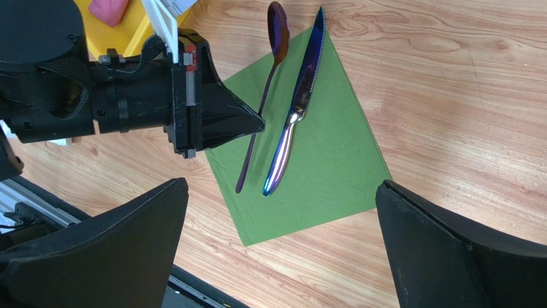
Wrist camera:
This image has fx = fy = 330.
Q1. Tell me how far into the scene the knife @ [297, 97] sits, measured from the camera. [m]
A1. roughly 0.351 m

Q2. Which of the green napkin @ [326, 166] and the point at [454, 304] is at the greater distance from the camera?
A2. the green napkin @ [326, 166]

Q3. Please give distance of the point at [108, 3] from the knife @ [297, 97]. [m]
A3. roughly 0.288 m

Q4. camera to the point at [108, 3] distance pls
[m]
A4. roughly 0.424 m

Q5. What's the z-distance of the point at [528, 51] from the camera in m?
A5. roughly 0.260 m

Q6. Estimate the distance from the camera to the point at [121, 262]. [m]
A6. roughly 0.093 m

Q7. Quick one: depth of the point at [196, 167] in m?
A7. roughly 0.437 m

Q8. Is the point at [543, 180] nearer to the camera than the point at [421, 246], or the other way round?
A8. the point at [421, 246]

